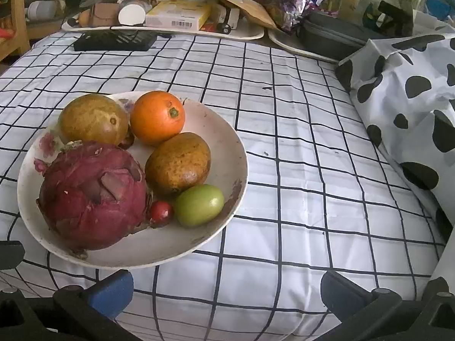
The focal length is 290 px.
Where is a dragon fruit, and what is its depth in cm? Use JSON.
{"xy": [94, 194], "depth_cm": 15.4}
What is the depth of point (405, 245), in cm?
24.8
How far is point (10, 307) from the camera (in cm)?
6.5
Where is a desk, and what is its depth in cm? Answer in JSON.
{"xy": [308, 182], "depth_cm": 27.4}
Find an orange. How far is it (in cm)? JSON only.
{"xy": [157, 117], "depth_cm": 23.6}
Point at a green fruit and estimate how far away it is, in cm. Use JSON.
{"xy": [199, 204], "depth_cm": 20.3}
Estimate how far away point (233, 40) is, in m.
0.47
